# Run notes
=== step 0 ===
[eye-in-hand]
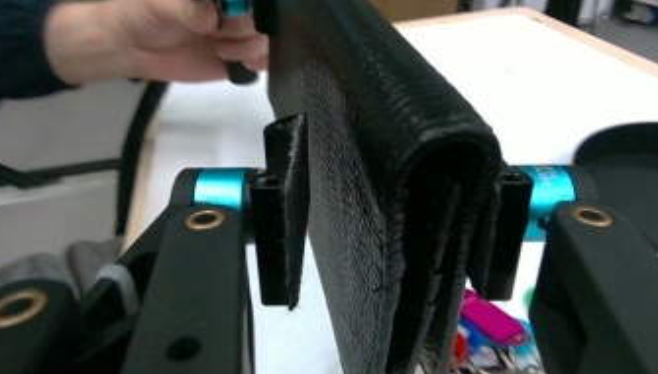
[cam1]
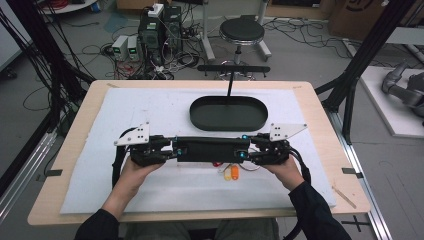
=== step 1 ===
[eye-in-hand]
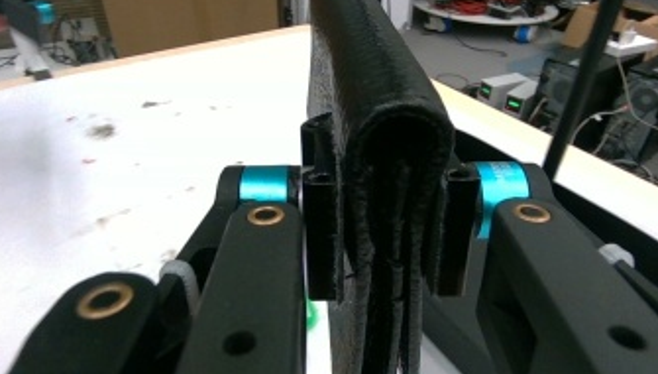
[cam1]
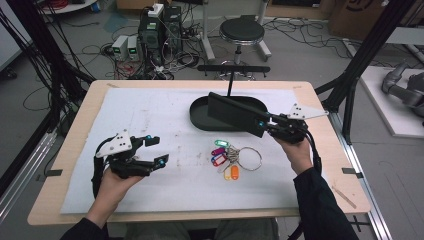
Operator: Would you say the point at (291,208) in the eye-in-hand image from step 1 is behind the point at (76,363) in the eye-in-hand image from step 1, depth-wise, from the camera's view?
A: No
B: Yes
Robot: B: Yes
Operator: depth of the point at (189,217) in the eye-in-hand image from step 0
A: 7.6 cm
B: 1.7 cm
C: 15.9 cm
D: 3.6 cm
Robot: A: 7.6 cm
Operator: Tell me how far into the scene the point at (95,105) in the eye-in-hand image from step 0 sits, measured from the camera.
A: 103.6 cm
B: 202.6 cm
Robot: B: 202.6 cm
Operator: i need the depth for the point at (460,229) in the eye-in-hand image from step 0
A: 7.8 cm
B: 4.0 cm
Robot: A: 7.8 cm
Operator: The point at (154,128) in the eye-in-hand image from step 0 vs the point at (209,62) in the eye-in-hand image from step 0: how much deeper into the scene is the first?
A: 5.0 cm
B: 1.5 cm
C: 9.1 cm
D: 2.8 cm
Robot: C: 9.1 cm
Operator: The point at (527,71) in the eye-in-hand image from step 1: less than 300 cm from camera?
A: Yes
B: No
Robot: A: Yes
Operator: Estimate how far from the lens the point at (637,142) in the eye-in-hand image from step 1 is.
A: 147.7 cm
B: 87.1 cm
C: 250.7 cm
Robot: A: 147.7 cm
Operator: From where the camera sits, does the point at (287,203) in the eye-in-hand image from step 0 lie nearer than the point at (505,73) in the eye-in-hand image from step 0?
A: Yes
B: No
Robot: A: Yes
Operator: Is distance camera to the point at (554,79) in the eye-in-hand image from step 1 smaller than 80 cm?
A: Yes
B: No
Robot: B: No
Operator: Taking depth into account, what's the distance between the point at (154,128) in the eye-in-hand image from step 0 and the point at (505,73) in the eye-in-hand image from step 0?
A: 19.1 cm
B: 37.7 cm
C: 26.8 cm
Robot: B: 37.7 cm
